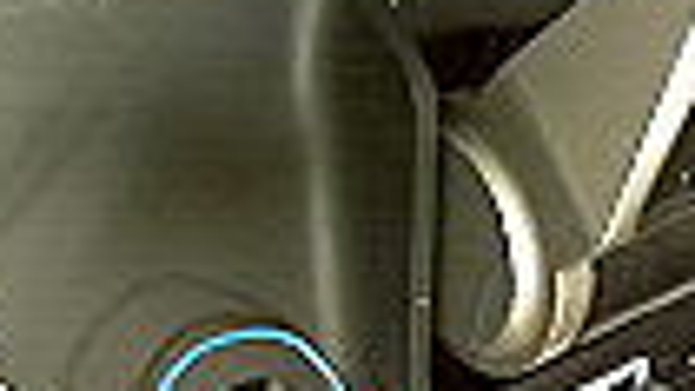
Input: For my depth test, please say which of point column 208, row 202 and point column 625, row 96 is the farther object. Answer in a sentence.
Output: Of the two, point column 208, row 202 and point column 625, row 96, the farther is point column 208, row 202.
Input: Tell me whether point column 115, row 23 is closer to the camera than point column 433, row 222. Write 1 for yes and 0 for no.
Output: 1
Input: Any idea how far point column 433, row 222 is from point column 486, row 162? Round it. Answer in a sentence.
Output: The straight-line distance between point column 433, row 222 and point column 486, row 162 is 4 cm.
